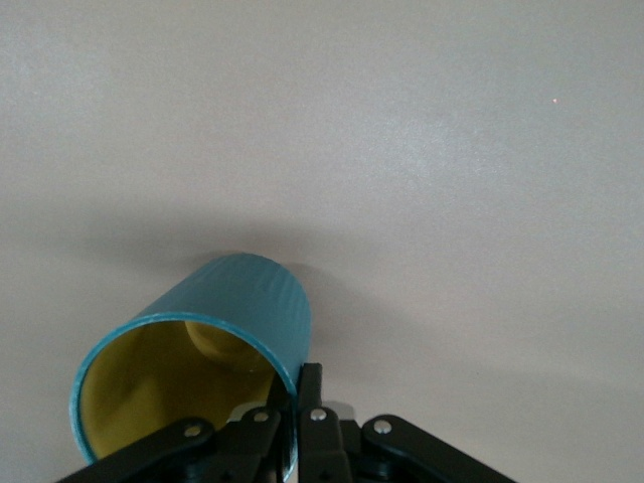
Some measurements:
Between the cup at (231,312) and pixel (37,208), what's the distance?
~18.2 cm
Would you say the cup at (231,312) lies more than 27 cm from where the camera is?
nope
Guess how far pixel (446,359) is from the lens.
~24.9 cm
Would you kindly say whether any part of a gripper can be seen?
Yes, its black fingers.
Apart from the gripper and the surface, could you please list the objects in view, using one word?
Cup
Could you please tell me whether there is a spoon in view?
No, there is no spoon in view.
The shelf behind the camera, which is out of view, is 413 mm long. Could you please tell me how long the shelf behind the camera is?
It is 413 mm long.
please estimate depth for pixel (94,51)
~22.4 cm
